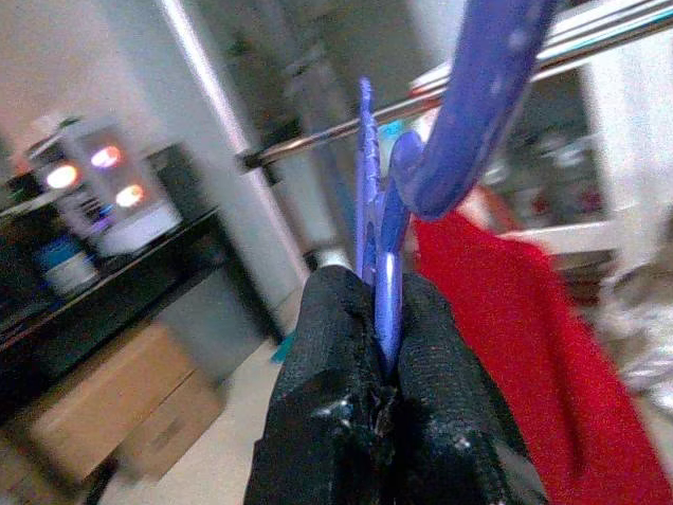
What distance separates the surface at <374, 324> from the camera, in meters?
0.072 m

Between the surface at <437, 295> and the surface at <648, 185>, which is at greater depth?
The surface at <648, 185>

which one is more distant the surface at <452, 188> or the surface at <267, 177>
The surface at <267, 177>

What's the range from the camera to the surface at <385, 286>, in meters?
0.073 m

